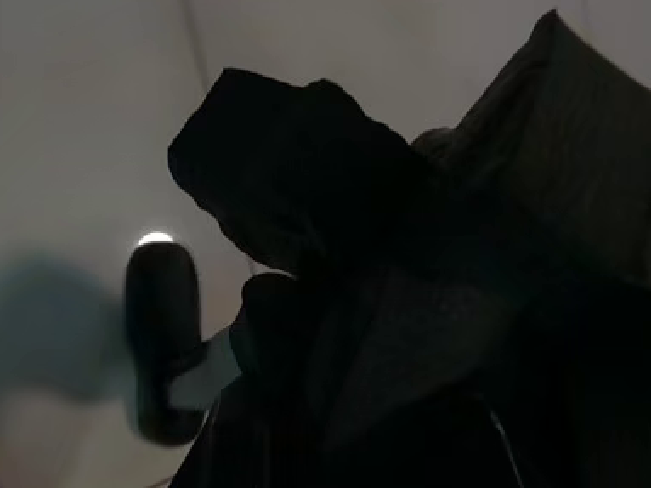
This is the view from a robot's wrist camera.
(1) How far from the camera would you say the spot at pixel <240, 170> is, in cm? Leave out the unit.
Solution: 9.3
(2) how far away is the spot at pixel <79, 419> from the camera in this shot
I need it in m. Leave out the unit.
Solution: 0.597
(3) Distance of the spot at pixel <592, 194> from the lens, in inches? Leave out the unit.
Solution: 3.5
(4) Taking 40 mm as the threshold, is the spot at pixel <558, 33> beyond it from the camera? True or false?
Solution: True
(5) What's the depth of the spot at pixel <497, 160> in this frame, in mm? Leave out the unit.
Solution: 87
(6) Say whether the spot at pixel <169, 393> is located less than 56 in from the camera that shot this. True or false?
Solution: True
